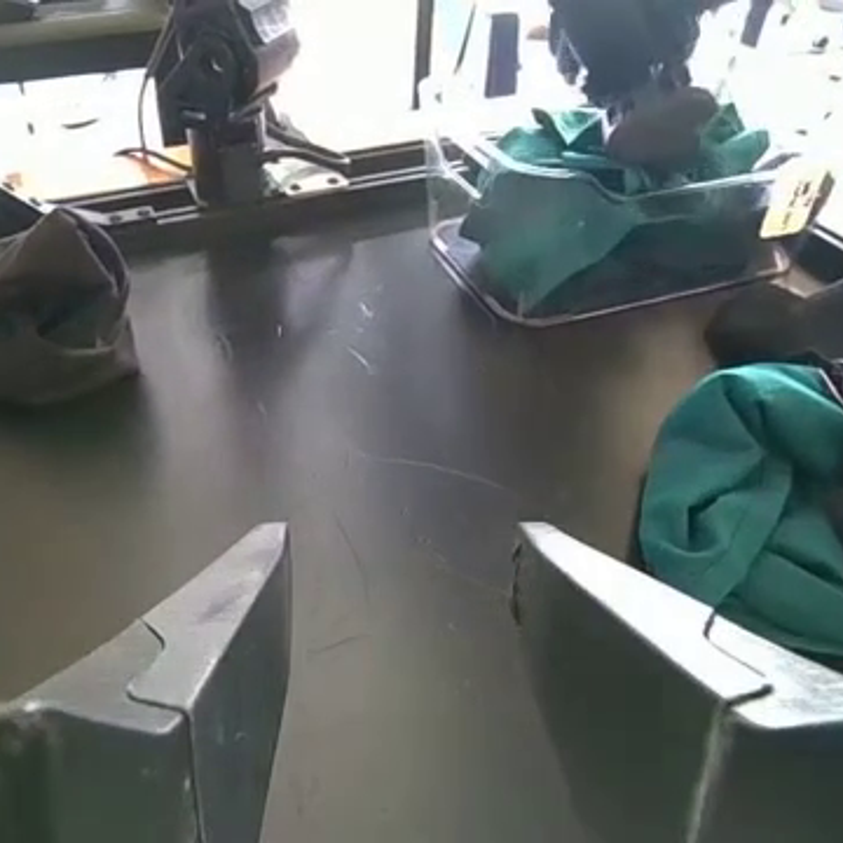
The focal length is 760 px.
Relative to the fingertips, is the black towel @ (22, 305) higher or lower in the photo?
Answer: Higher.
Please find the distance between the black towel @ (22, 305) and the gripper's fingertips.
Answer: 33.7cm.
